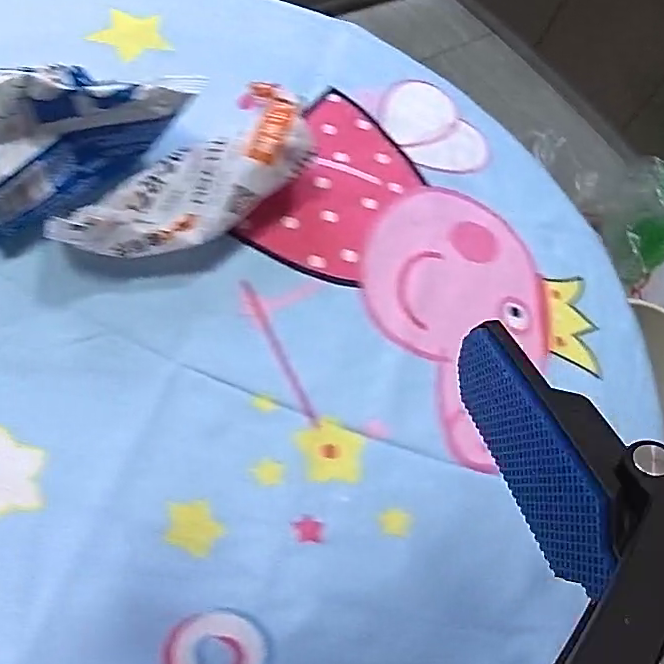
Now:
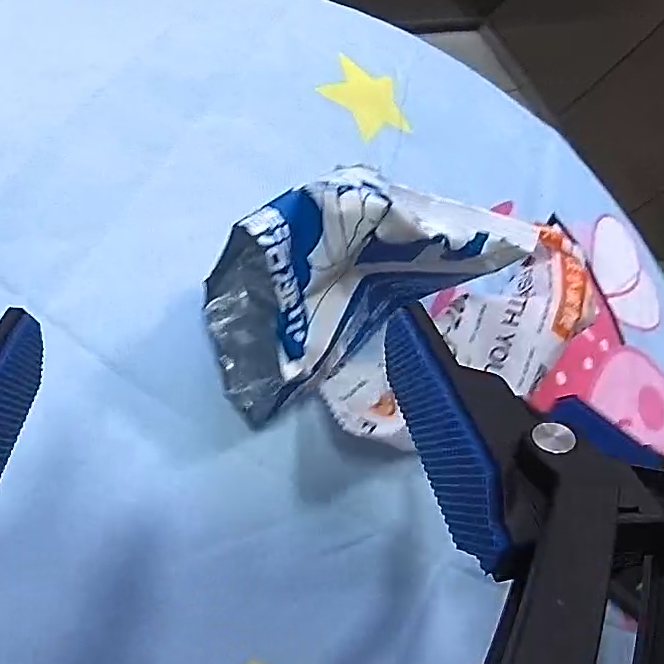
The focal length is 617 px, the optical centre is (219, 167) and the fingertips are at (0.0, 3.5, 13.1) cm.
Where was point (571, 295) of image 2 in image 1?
[271, 127]
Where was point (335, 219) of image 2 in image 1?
out of view
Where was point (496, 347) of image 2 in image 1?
[201, 178]
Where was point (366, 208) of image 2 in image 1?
[10, 79]
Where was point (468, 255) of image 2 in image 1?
[122, 101]
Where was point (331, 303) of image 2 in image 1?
[17, 149]
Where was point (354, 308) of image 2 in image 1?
[51, 156]
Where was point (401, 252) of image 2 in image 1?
[61, 107]
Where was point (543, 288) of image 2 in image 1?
[242, 128]
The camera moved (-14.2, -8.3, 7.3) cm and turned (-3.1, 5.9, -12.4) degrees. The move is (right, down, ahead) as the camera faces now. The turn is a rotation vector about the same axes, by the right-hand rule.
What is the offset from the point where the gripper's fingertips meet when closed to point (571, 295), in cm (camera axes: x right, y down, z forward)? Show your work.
Match in image 1: (271, 127)
Lens distortion: too large to triangulate
Depth by eye ~ 21.7 cm
Right of the camera ~ 14.3 cm
Down from the camera ~ 5.2 cm
Offset = (right, down, depth) - fingertips = (14.3, 5.2, 21.7) - (0.0, 3.5, 13.1) = (14.3, 1.7, 8.6) cm
Between the fingers? no
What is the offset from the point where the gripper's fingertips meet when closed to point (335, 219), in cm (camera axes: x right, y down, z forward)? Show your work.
Match in image 1: out of view, so can't triangulate
Depth by eye ~ 16.2 cm
Right of the camera = (x - centre x) * depth / focal length = (335 - 219) * 16.2 / 617 = 3.0 cm
Down from the camera = (y - centre y) * depth / focal length = (219 - 167) * 16.2 / 617 = 1.4 cm
Offset = (right, down, depth) - fingertips = (3.0, 1.4, 16.2) - (0.0, 3.5, 13.1) = (3.0, -2.1, 3.1) cm
Between the fingers? no
